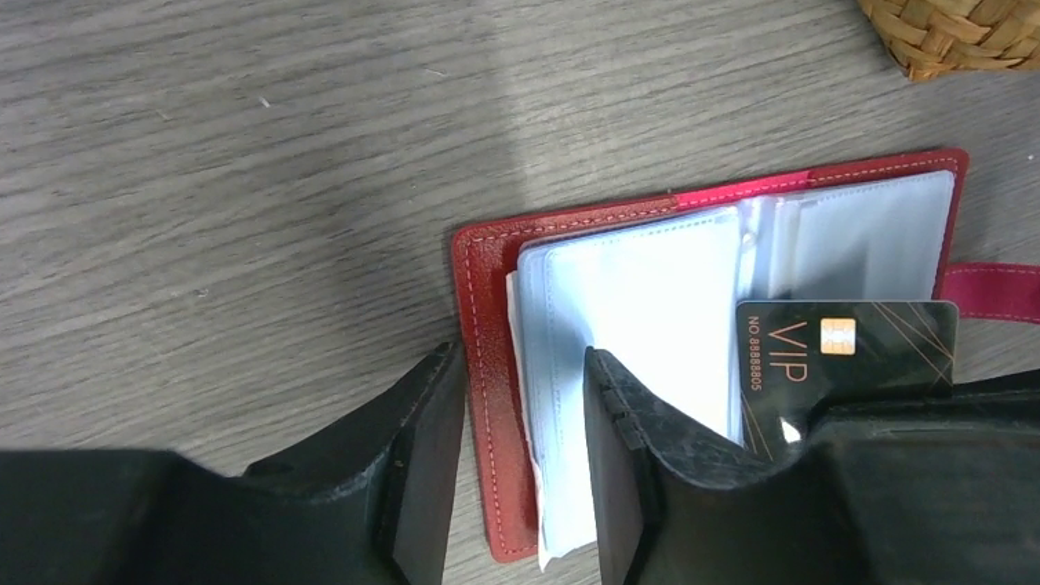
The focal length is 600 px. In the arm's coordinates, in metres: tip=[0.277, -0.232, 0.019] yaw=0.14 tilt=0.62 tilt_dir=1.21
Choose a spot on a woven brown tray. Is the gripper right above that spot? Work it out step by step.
Woven brown tray: pixel (971, 11)
Where the gripper would land: (515, 355)
Offset right in the image ~ 0.092 m
Offset up in the image ~ 0.080 m
Image right, in the arm's axes = (cos(yaw), sin(yaw)) = (cos(0.14), sin(0.14)) = (0.990, 0.140)
Image up, in the arm's axes = (-sin(yaw), cos(yaw)) = (-0.140, 0.990)
Move = offset right * image right + offset up * image up = 0.092 * (0.990, 0.140) + 0.080 * (-0.140, 0.990) = (0.080, 0.092) m
Target = tip + move = (0.277, -0.232) + (0.080, 0.092) = (0.357, -0.140) m
Distance to move = sqrt(0.080**2 + 0.092**2) = 0.122 m
Lined up (within 0.02 m)? 0.122 >= 0.02, so no
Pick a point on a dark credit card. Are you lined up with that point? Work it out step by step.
Dark credit card: pixel (837, 349)
Where the gripper would land: (515, 355)
Offset right in the image ~ 0.086 m
Offset up in the image ~ -0.003 m
Image right, in the arm's axes = (cos(yaw), sin(yaw)) = (cos(0.14), sin(0.14)) = (0.990, 0.140)
Image up, in the arm's axes = (-sin(yaw), cos(yaw)) = (-0.140, 0.990)
Move = offset right * image right + offset up * image up = 0.086 * (0.990, 0.140) + (-0.003) * (-0.140, 0.990) = (0.086, 0.009) m
Target = tip + move = (0.277, -0.232) + (0.086, 0.009) = (0.363, -0.223) m
Distance to move = sqrt(0.086**2 + 0.009**2) = 0.086 m
Lined up (within 0.02 m)? 0.086 >= 0.02, so no
